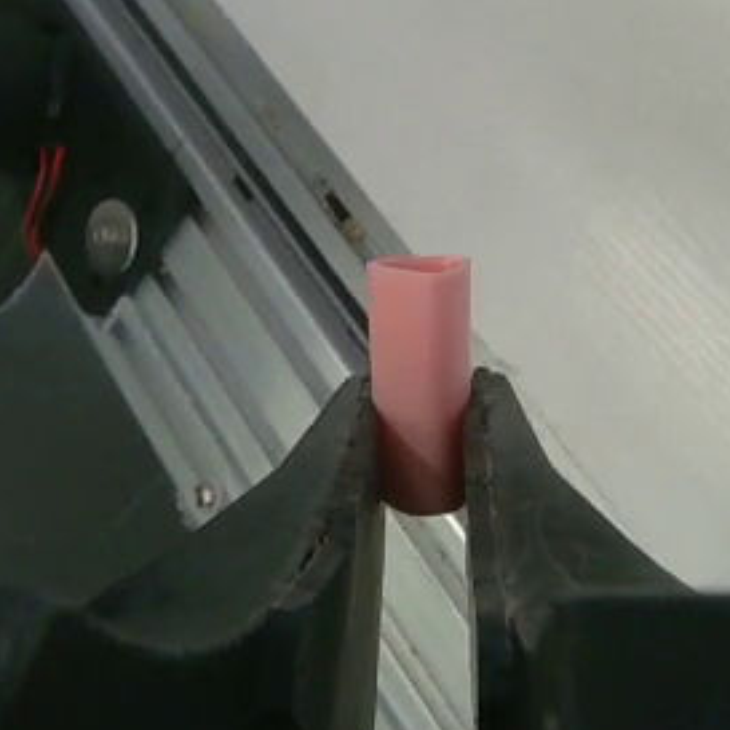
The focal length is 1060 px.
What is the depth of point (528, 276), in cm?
30.5
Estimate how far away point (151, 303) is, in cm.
39.6
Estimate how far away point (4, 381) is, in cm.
44.9
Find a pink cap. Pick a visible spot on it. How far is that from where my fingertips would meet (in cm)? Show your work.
Where the fingertips would meet: pixel (430, 398), depth ≈ 14.9 cm
Pink cap: pixel (423, 330), depth ≈ 12.7 cm
Ahead = object depth - fingertip depth = 12.7 - 14.9 = -2.2 cm
Right of the fingertips ≈ 0.0 cm
Down from the fingertips ≈ -1.1 cm
Total distance = √(ahead² + right² + down²) = √((-2.2)² + 0.0² + (-1.1)²) = 2.5 cm
